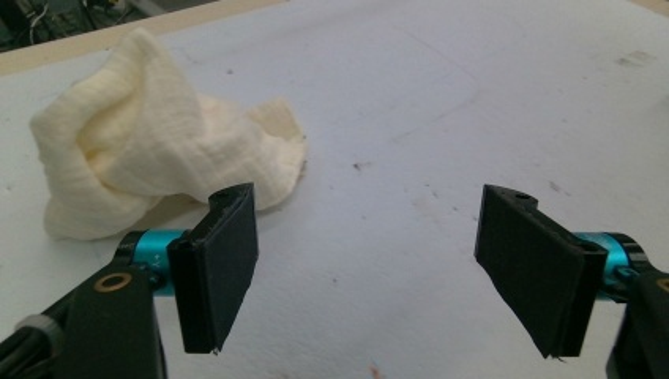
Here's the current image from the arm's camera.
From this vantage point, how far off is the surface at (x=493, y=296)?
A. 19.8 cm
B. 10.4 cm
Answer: A.
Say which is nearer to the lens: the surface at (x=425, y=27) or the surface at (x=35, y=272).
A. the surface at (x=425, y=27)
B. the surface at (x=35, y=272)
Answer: B.
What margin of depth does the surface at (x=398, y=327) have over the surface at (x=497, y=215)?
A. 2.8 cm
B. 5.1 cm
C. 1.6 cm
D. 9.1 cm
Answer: D.
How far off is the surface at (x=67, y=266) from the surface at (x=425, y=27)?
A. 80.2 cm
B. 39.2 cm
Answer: B.
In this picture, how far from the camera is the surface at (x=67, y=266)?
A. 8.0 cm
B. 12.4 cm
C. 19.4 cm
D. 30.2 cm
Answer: C.
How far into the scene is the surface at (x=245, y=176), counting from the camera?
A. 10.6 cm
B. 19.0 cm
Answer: B.
